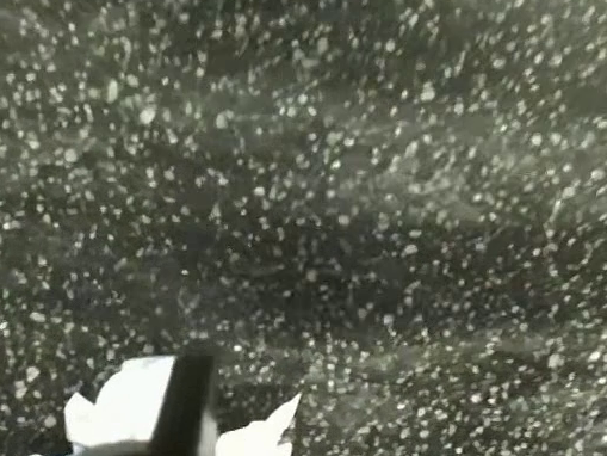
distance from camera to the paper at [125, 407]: 237 millimetres
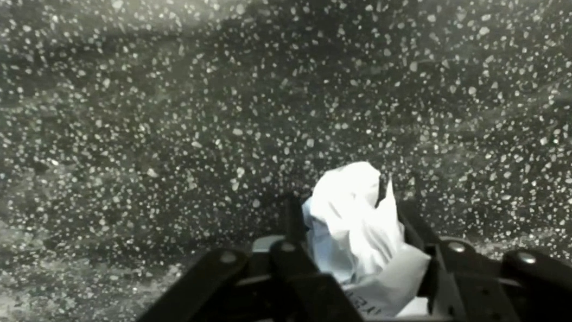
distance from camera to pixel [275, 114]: 167 millimetres
